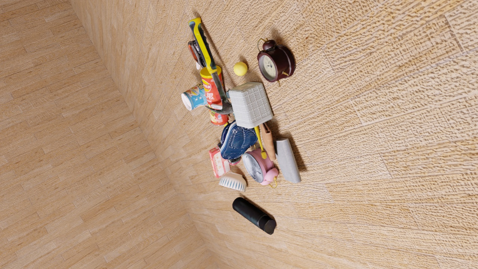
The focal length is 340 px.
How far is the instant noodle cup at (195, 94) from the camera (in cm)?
128.5
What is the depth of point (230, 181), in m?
1.408
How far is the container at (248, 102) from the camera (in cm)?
99.8
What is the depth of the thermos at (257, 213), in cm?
147.1
